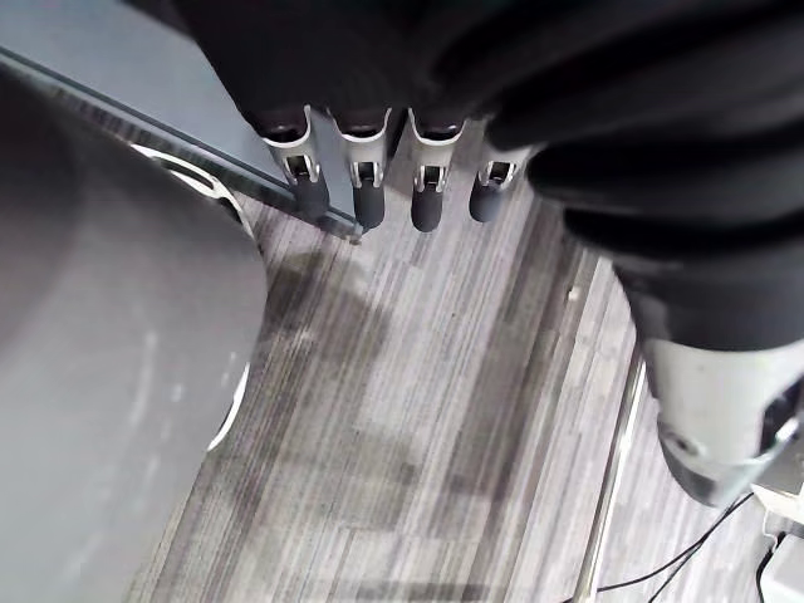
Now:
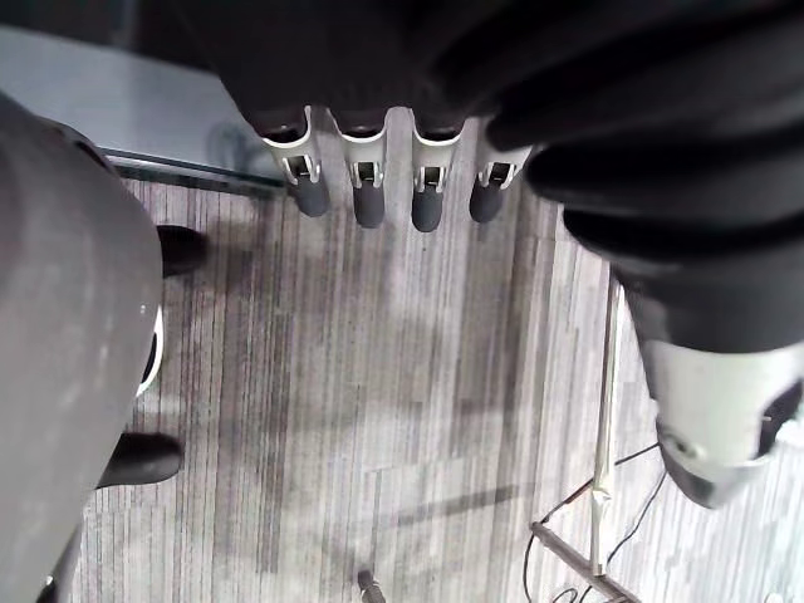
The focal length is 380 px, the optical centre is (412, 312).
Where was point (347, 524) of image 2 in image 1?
[305, 579]
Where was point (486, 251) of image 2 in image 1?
[510, 332]
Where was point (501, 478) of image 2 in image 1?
[474, 573]
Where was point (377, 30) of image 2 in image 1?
on the gripper
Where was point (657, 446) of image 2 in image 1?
[640, 584]
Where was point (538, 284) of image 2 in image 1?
[551, 378]
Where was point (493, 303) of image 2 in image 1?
[505, 384]
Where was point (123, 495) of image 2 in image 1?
hidden
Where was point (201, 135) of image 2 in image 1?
hidden
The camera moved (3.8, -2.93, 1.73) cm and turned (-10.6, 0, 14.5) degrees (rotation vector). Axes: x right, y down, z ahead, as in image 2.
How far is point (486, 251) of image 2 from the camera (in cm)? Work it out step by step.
Same point in image 1: (510, 332)
Lens distortion: small
Without the rotation = (510, 332) rotated by (10.6, 0, -14.5) degrees = (504, 236)
Parallax in x = 504 - 486 = 18 px
Pixels from centre = 504 - 412 = 92 px
Depth = (focal length × move right - pixels from centre × move ahead) / parallax = (380 × 3.8 - 92 × 1.73) / 18 = (1444 - 159.16) / 18 = 1284.84 / 18 = 71.4 cm
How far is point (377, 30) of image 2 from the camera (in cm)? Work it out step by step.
Same point in image 1: it moves with the camera, so can't triangulate
Estimated depth ≈ 6.2 cm
